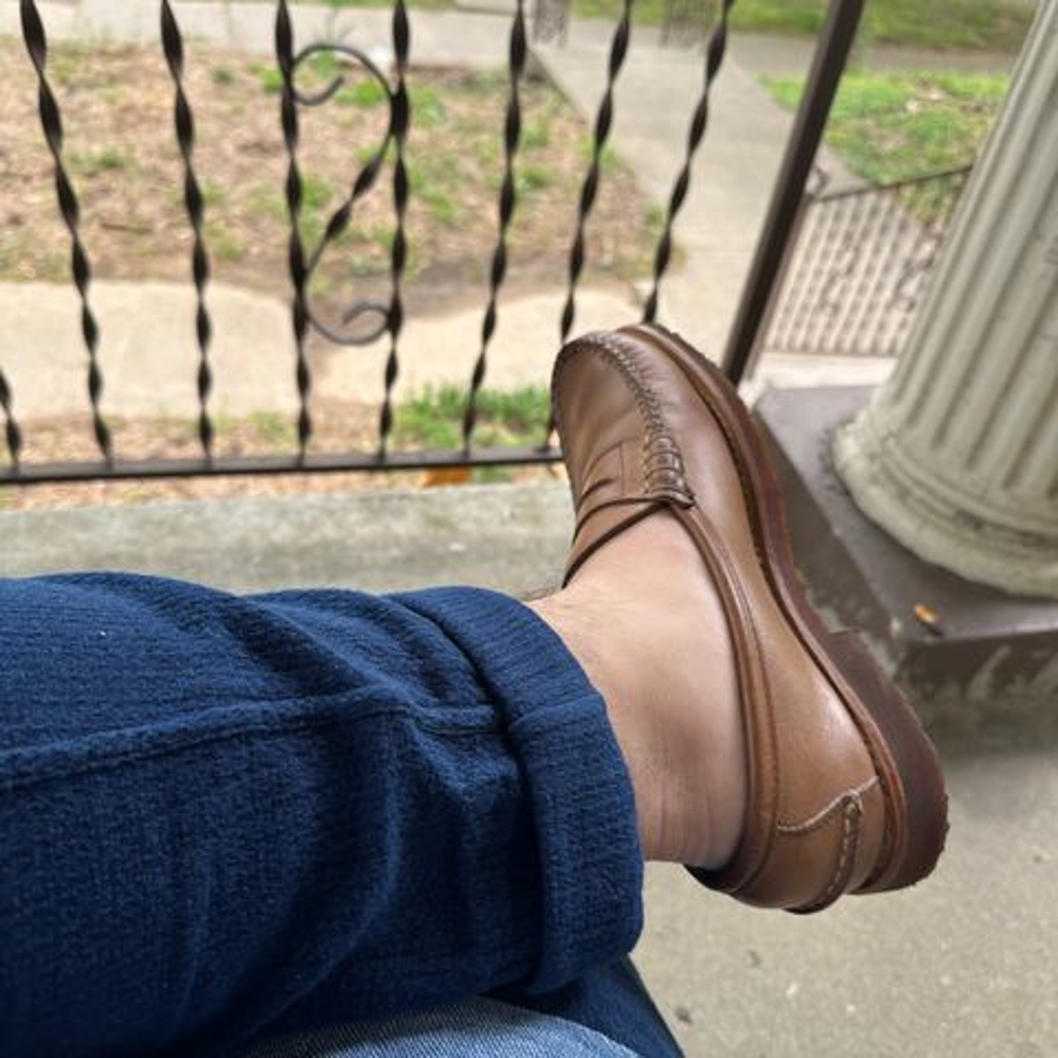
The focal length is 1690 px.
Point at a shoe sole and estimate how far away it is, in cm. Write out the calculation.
Location: (829, 646)
Endpoints: (657, 329), (935, 862)
Size in pixels = √((935 - 657)² + (862 - 329)²) = 601 px
True size ≈ 26.9 cm
Depth = focal length × true size / size in pixels = 1690 × 26.9 / 601 = 75.6 cm
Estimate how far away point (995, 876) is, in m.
0.913
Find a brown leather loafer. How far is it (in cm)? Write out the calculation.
Location: (787, 657)
Endpoints: (607, 336), (884, 887)
Size in pixels = √((884 - 607)² + (887 - 336)²) = 617 px
True size ≈ 27.6 cm
Depth = focal length × true size / size in pixels = 1690 × 27.6 / 617 = 75.6 cm
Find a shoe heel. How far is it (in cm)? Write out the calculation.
Location: (907, 765)
Endpoints: (854, 633), (929, 873)
Size in pixels = √((929 - 854)² + (873 - 633)²) = 251 px
True size ≈ 11.0 cm
Depth = focal length × true size / size in pixels = 1690 × 11.0 / 251 = 74.1 cm
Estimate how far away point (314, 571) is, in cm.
106.3
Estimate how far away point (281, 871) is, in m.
0.572
